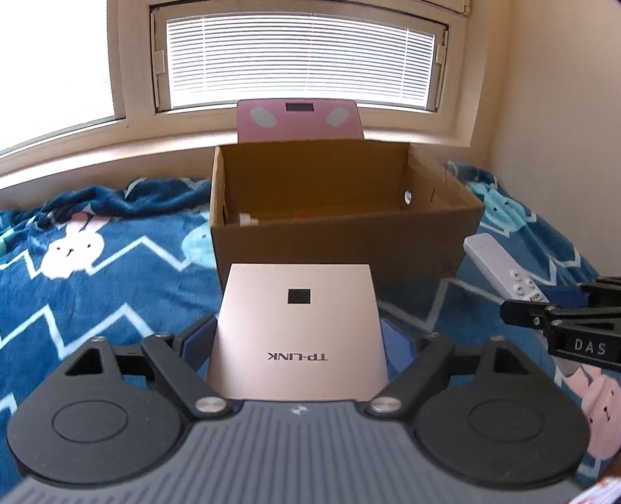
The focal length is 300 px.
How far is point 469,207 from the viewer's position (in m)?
0.333

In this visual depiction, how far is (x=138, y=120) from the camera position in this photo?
1.777 ft

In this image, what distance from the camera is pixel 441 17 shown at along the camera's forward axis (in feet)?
1.717

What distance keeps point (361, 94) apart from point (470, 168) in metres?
0.330

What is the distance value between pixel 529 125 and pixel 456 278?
479 millimetres

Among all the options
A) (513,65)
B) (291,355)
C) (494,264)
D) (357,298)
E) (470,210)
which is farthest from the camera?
(513,65)

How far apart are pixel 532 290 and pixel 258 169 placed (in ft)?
1.353

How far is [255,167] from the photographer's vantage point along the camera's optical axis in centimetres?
45.9

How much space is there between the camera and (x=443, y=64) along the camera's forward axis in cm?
61.4

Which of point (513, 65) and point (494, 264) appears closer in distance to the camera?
point (494, 264)

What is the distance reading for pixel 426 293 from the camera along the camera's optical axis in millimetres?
395

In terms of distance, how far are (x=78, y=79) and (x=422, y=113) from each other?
2.864ft

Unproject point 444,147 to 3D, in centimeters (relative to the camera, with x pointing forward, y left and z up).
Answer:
(66.3, -33.7, 26.1)

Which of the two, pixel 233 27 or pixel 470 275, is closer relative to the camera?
pixel 470 275

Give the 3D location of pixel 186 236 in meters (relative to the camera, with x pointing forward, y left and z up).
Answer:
(0.465, 0.204, 0.026)

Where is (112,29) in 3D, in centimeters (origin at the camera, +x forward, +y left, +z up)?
(39.5, 42.1, 48.2)

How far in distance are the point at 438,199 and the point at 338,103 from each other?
1.051ft

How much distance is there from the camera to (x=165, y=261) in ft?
1.357

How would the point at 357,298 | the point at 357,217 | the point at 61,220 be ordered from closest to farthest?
the point at 357,298, the point at 357,217, the point at 61,220

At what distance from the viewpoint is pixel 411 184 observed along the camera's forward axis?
511 millimetres

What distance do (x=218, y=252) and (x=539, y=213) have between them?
70.7 centimetres

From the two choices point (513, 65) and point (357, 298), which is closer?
point (357, 298)

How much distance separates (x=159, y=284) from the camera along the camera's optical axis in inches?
14.78
